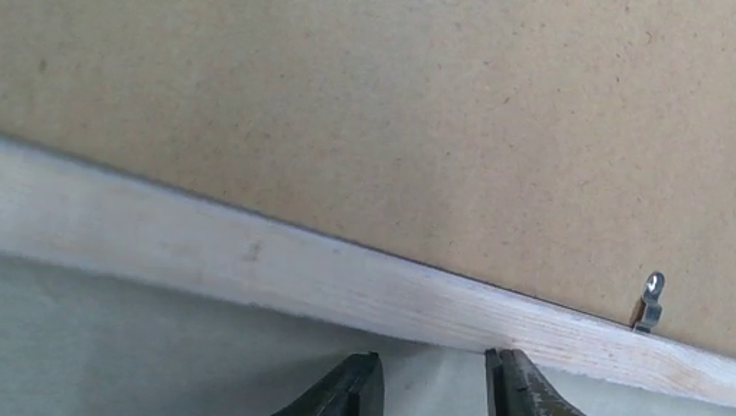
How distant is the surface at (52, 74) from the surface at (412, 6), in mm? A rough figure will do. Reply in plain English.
Taking depth into account, the surface at (412, 6) and the surface at (52, 74) are 69 millimeters apart.
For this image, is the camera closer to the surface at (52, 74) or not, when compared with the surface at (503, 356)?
yes
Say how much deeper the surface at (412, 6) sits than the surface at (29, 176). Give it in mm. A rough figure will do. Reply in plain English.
Behind the surface at (29, 176), at a greater camera distance, sits the surface at (412, 6), by 21 millimeters.
